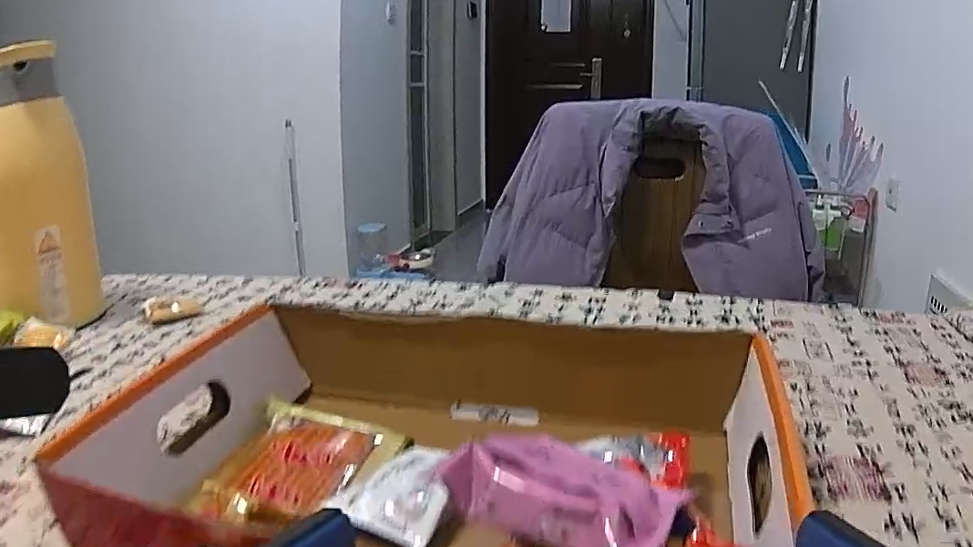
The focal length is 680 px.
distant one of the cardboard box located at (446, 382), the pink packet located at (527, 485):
cardboard box
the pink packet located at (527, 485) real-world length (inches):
3
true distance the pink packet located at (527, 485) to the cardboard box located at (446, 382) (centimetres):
21
